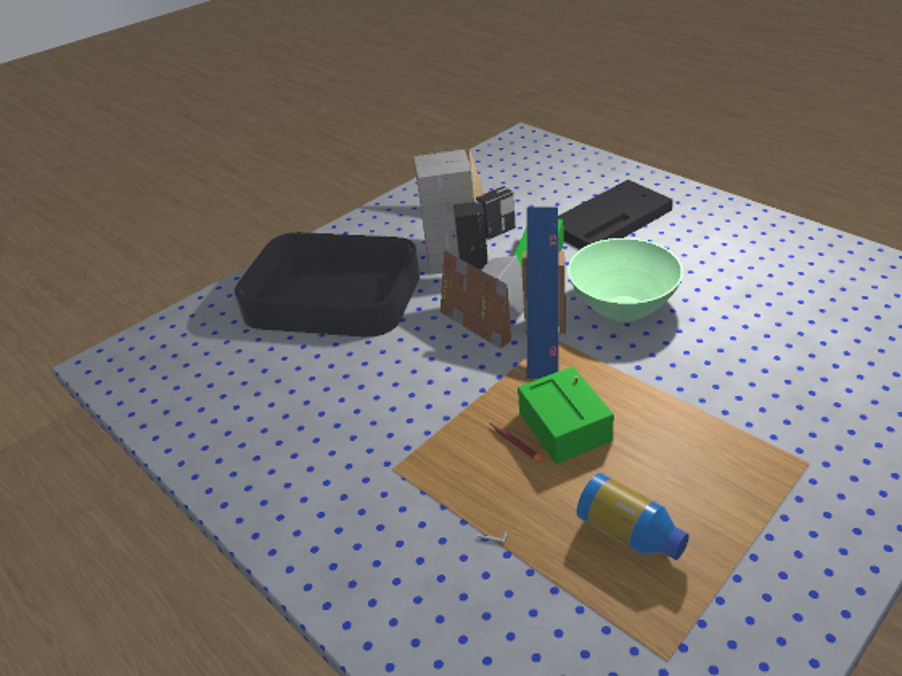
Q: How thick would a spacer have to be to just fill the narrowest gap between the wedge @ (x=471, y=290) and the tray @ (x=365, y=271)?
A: 5.5 cm
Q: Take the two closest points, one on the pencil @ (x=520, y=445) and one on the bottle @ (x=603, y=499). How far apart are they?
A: 8.8 cm
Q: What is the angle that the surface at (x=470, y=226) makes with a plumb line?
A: 0°
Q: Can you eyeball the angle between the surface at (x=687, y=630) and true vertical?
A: 85°
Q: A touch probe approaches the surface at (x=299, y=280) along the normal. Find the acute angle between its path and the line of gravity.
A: 0°
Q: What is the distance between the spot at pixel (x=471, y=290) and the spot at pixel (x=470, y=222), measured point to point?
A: 10.7 cm
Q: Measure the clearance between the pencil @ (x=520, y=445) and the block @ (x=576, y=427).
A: 1.0 cm
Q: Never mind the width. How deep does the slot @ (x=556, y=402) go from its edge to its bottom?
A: 0.4 cm
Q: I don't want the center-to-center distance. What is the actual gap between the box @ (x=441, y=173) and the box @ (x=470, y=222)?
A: 2.0 cm
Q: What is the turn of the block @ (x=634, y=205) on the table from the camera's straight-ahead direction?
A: 57°
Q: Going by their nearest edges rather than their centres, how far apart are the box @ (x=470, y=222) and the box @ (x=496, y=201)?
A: 10.1 cm
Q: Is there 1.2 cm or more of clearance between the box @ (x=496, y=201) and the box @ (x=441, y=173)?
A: yes
